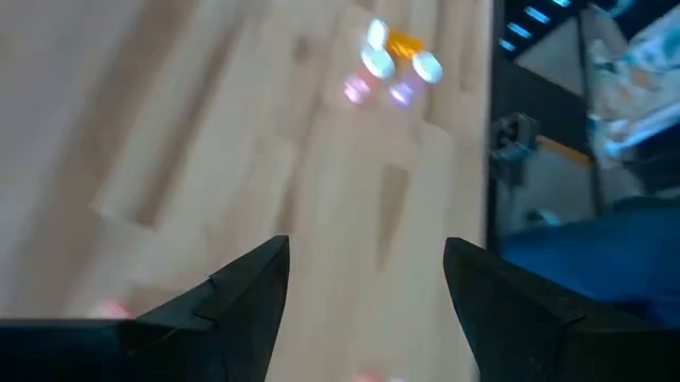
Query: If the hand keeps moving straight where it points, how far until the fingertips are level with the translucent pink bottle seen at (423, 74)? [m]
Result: 0.27 m.
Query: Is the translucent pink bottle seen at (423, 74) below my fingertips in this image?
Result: No.
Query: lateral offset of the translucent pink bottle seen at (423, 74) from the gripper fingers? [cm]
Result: 7 cm to the right.
